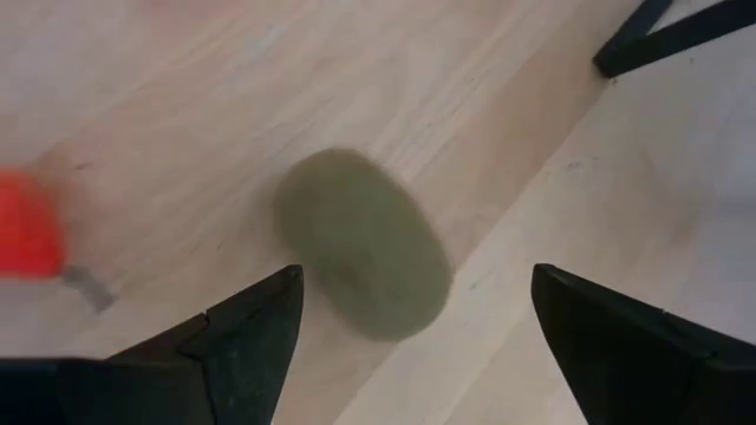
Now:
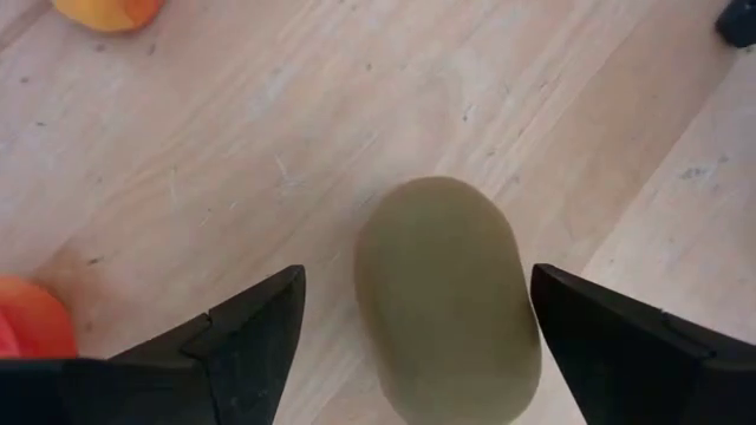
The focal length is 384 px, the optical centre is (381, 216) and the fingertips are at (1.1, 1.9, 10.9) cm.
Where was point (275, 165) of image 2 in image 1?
[255, 109]
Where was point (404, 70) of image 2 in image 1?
[371, 47]
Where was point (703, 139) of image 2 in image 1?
[582, 142]
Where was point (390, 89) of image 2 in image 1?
[358, 60]
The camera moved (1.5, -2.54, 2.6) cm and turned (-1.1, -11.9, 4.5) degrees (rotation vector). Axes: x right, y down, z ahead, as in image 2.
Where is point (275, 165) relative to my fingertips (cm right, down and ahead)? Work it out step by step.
In image 1: (255, 109)
Lens distortion: small
Without the rotation = (255, 109) rotated by (1.1, 11.9, -4.5) degrees = (331, 113)
Shift in x = 331 - 275 = 56 px
Pixels from centre = 331 - 381 = -50 px
Depth = (focal length · move right - pixels from centre · move ahead) / shift = (384 · 1.5 - (-50) · 2.6) / 56 = (576 - (-130)) / 56 = 706 / 56 = 12.6 cm
Right of the camera = (x - centre x) · depth / focal length = (275 - 381) · 12.6 / 384 = -3.5 cm
Down from the camera = (y - centre y) · depth / focal length = (165 - 216) · 12.6 / 384 = -1.7 cm
From the fingertips = (right, down, depth) - fingertips = (-3.5, -1.7, 12.6) - (1.1, 1.9, 10.9) = (-4.6, -3.6, 1.7) cm
Between the fingers? no
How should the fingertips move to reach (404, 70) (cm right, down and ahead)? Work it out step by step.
In image 1: (371, 47)
Lens distortion: small
Without the rotation = (371, 47) rotated by (1.1, 11.9, -4.5) degrees = (438, 34)
Shift in y = 34 - 70 = -36 px
Pixels from centre = 34 - 216 = -182 px
Depth = (focal length · move down - pixels from centre · move ahead) / shift = (384 · (-2.54) - (-182) · 2.6) / (-36) = (-975.36 - (-473.2)) / (-36) = -502.16 / (-36) = 13.9 cm
Right of the camera = (x - centre x) · depth / focal length = (404 - 381) · 13.9 / 384 = 0.8 cm
Down from the camera = (y - centre y) · depth / focal length = (70 - 216) · 13.9 / 384 = -5.3 cm
From the fingertips = (right, down, depth) - fingertips = (0.8, -5.3, 13.9) - (1.1, 1.9, 10.9) = (-0.3, -7.2, 3.0) cm
Between the fingers? no
